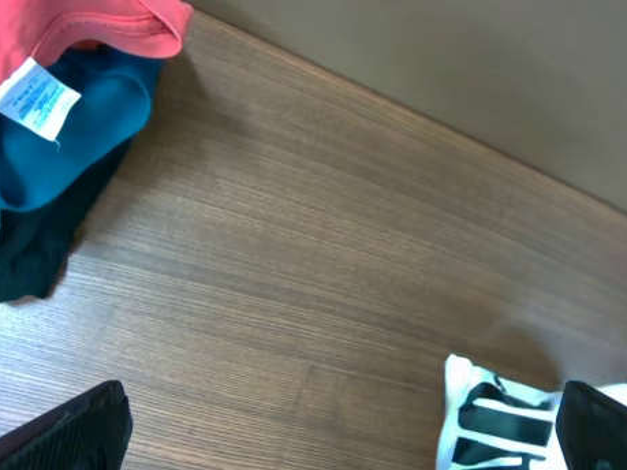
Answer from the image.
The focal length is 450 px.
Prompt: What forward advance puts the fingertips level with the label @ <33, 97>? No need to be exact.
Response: 7 in

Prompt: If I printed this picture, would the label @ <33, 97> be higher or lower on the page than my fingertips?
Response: Higher

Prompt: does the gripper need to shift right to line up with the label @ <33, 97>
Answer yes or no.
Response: No

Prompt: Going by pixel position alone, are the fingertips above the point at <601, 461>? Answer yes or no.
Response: Yes

